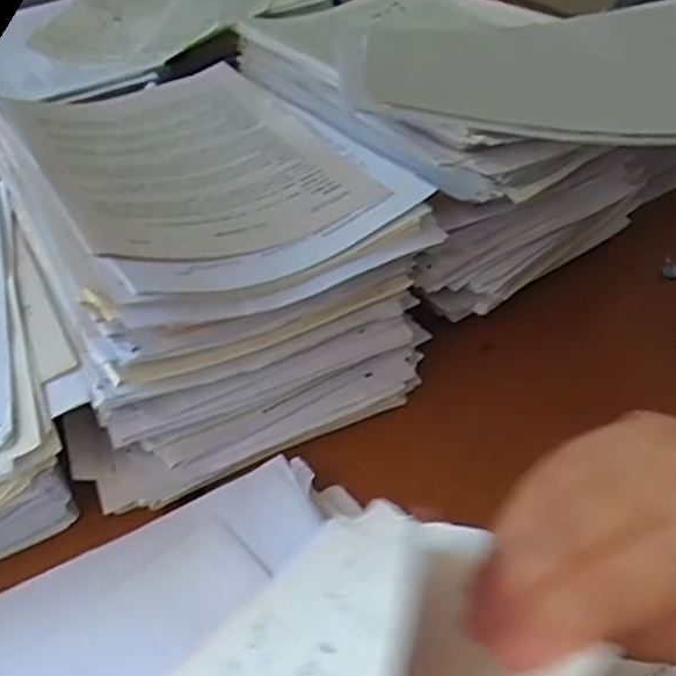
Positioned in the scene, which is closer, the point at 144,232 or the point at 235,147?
the point at 144,232

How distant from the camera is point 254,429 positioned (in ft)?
1.436

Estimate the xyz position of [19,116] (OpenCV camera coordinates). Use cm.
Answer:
(-24.2, -16.8, 50.6)

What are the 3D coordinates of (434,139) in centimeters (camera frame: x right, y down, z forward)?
(6.7, -13.8, 47.0)

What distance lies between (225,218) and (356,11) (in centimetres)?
32.6

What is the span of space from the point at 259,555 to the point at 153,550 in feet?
0.205

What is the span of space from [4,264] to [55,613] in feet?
0.792

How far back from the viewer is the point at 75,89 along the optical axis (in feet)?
1.970

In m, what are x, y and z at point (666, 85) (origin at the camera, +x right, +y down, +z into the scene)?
(0.247, -0.190, 0.509)

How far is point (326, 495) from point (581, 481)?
22.9cm

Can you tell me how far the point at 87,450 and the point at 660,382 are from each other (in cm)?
40.0

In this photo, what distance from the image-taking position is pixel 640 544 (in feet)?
0.646

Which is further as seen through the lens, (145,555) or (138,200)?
(138,200)

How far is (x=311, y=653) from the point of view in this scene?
0.303 m

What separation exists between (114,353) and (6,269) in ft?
0.502

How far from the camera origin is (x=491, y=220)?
1.597ft

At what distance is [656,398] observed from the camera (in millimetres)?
493

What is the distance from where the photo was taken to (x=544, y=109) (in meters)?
0.598

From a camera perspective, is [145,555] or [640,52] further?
[640,52]

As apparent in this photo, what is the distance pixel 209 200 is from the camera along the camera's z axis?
45.6 centimetres

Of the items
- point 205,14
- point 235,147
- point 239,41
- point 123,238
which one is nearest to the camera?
point 123,238

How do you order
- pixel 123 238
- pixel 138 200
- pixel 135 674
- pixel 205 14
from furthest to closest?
pixel 205 14
pixel 138 200
pixel 123 238
pixel 135 674

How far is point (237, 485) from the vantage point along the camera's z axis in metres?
0.416
